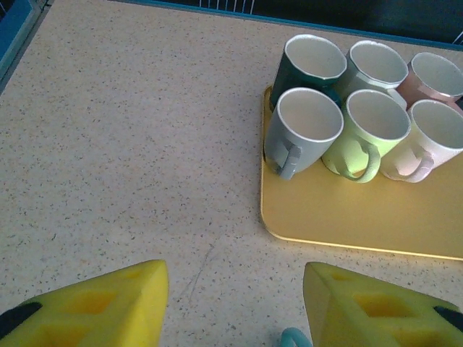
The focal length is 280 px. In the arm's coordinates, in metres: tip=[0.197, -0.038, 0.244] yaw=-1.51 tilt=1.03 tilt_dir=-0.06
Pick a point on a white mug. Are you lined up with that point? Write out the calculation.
White mug: pixel (432, 142)
Where the gripper would land, going straight down: (195, 320)
Error right in the picture ≈ 0.260 m
Error up in the picture ≈ 0.184 m
Picture right, in the arm's axes = (cos(yaw), sin(yaw)) = (cos(-1.51), sin(-1.51)) = (0.061, -0.998)
Picture up, in the arm's axes = (-sin(yaw), cos(yaw)) = (0.998, 0.061)
Move = error right * picture right + error up * picture up = 0.260 * (0.061, -0.998) + 0.184 * (0.998, 0.061) = (0.199, -0.248) m
Target = tip + move = (0.197, -0.038) + (0.199, -0.248) = (0.396, -0.286) m
Length of the move = sqrt(0.199^2 + (-0.248)^2) = 0.318 m
Lined up (within 0.02 m)? 0.318 >= 0.02, so no
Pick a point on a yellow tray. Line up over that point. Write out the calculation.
Yellow tray: pixel (385, 215)
Where the gripper would land, going straight down: (195, 320)
Error right in the picture ≈ 0.252 m
Error up in the picture ≈ 0.133 m
Picture right, in the arm's axes = (cos(yaw), sin(yaw)) = (cos(-1.51), sin(-1.51)) = (0.061, -0.998)
Picture up, in the arm's axes = (-sin(yaw), cos(yaw)) = (0.998, 0.061)
Move = error right * picture right + error up * picture up = 0.252 * (0.061, -0.998) + 0.133 * (0.998, 0.061) = (0.148, -0.243) m
Target = tip + move = (0.197, -0.038) + (0.148, -0.243) = (0.345, -0.281) m
Length of the move = sqrt(0.148^2 + (-0.243)^2) = 0.285 m
Lined up before the move (within 0.02 m)? 0.285 >= 0.02, so no
